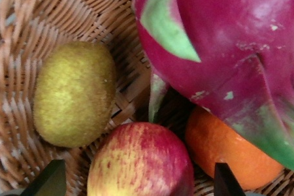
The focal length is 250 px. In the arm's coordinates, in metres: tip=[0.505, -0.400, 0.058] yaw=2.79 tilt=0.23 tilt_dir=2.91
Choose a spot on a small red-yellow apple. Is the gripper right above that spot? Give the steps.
Small red-yellow apple: at (140, 184)
Going straight down, the gripper lands at: (140, 176)
Error right in the picture ≈ -0.004 m
Error up in the picture ≈ 0.004 m
Picture right, in the arm's axes = (cos(yaw), sin(yaw)) = (cos(2.79), sin(2.79)) = (-0.939, 0.344)
Picture up, in the arm's axes = (-sin(yaw), cos(yaw)) = (-0.344, -0.939)
Move = error right * picture right + error up * picture up = -0.004 * (-0.939, 0.344) + 0.004 * (-0.344, -0.939) = (0.002, -0.005) m
New position = tip + move = (0.505, -0.400) + (0.002, -0.005) = (0.507, -0.405) m
Length of the move = sqrt(0.002^2 + (-0.005)^2) = 0.005 m
Lined up (within 0.02 m)? 0.005 < 0.02, so yes
